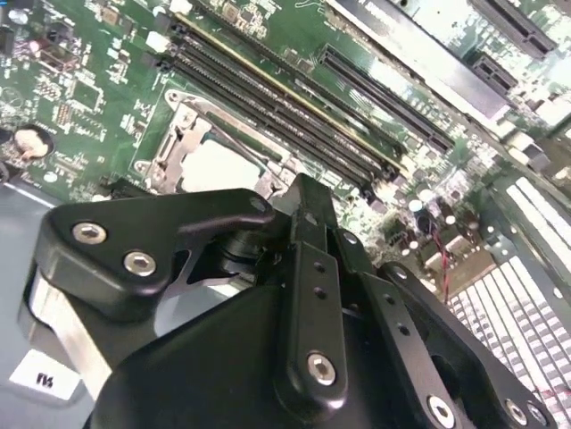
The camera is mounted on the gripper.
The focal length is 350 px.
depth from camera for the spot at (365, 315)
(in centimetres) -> 9.3 cm or so.
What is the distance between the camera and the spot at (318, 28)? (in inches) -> 7.1 in or so.
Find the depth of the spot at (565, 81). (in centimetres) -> 18.4 cm or so.
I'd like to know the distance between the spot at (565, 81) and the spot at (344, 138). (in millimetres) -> I'd say 118 mm.
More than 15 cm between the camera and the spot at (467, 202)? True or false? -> True
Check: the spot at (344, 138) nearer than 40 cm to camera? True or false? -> True
